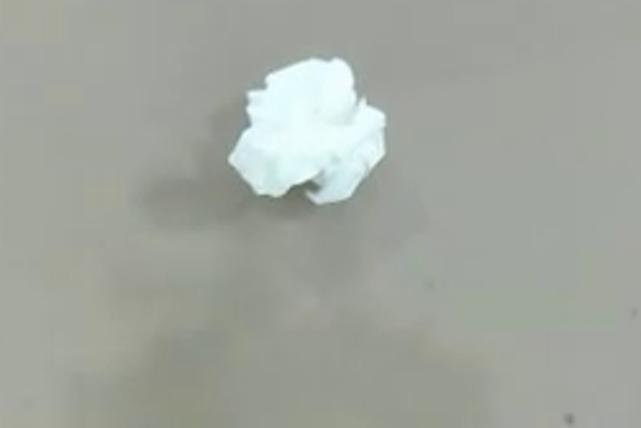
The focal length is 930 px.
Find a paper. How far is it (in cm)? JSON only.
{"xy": [311, 134], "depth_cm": 33.0}
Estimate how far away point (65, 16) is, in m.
0.35
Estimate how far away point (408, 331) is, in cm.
36.9
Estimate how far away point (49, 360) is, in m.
0.35
